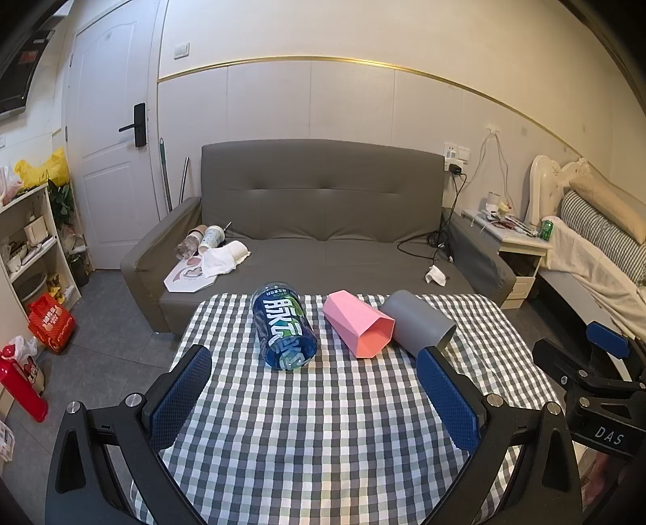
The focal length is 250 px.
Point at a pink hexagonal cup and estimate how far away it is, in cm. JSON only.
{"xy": [357, 329], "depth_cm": 29.3}
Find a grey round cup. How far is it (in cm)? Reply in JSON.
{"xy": [418, 323], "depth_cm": 29.9}
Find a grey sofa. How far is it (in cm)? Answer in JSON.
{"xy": [323, 226], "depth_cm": 110.6}
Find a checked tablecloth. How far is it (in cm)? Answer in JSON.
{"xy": [323, 424], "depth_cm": 24.0}
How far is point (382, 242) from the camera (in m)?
1.11
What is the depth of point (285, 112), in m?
0.96
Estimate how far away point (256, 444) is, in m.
0.21
